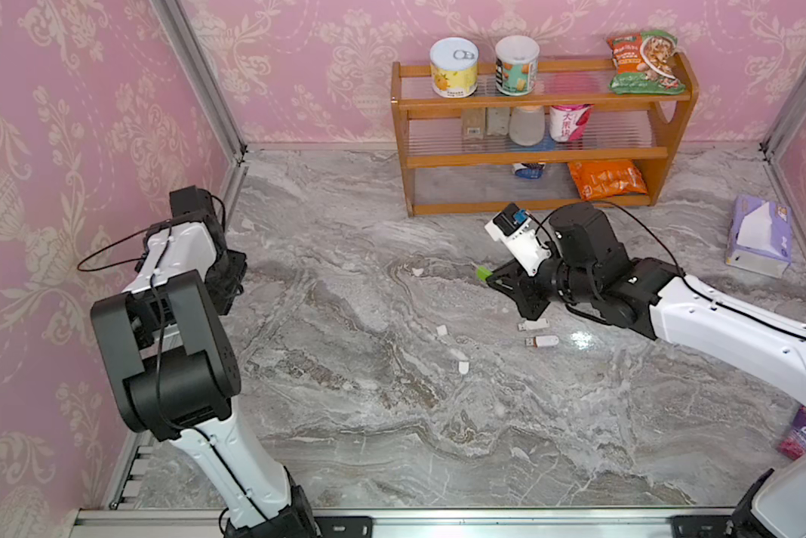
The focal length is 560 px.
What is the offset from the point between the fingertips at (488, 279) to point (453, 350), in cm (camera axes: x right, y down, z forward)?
-5.6, 13.4, 10.9
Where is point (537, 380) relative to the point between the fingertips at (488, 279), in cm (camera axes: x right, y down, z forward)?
8.1, 17.2, 7.7
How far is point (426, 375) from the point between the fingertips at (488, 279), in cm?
21.0
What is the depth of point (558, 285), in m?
0.708
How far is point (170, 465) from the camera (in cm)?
82.9
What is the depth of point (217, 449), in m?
0.553
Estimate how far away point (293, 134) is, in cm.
124.9
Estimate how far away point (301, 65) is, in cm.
110.3
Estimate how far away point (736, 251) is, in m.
1.005
